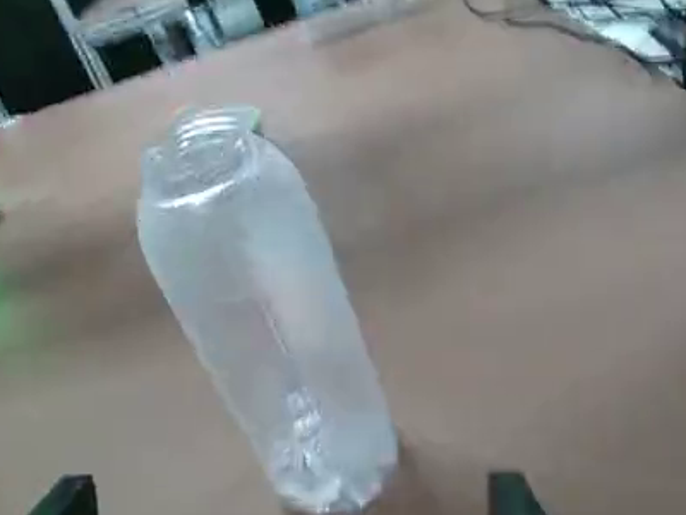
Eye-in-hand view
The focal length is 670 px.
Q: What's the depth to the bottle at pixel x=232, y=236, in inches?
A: 11.9 in.
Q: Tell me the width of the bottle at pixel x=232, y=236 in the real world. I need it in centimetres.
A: 8.3 cm.
